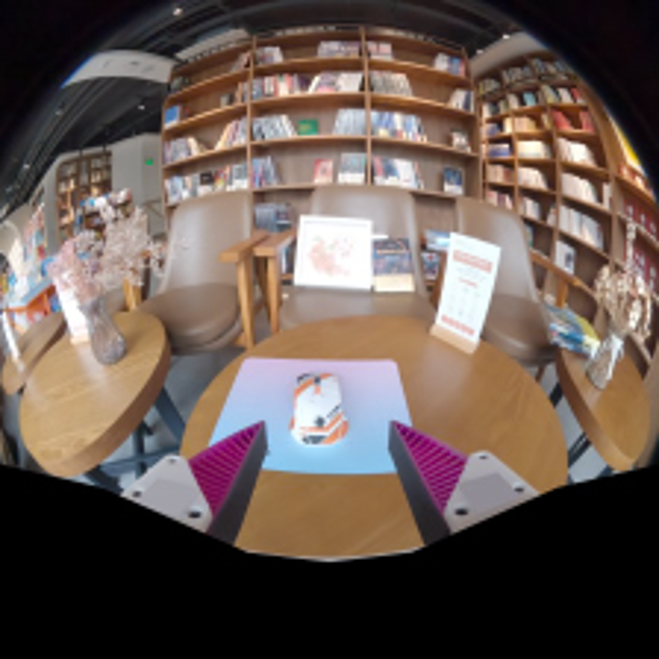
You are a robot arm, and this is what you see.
### What is the distance between pixel (442, 248) and pixel (154, 430), measured point to point? [cm]
About 130.9 cm, straight-line.

### Tell me the distance between pixel (336, 404) and pixel (360, 407). [cm]
Just about 5.9 cm.

### Q: distance between pixel (322, 428) and pixel (442, 383)? [cm]
About 22.1 cm.

### How far does the camera sit from pixel (442, 248)? [cm]
That's 74.8 cm.

### When you look at this photo, can you tell me which of the two, pixel (336, 404) or pixel (154, 430), is positioned farther away from the camera that took it?
Farther: pixel (154, 430)

### I need to know: is pixel (251, 142) over 300 cm from the camera? Write 1 for yes and 0 for no.
0

